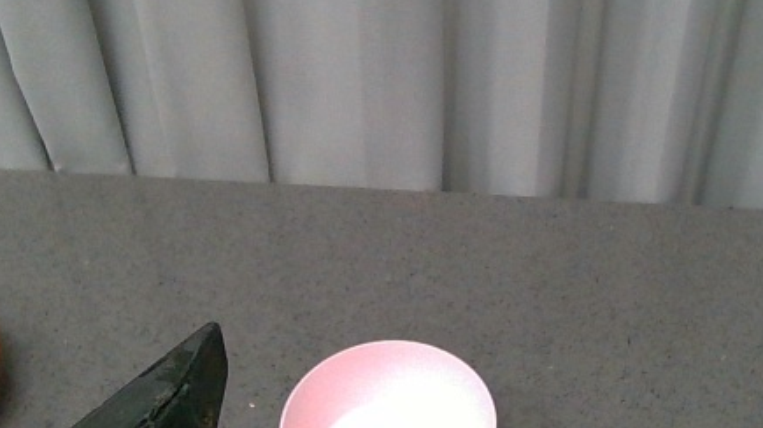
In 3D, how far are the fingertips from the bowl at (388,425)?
Approx. 0.37 meters
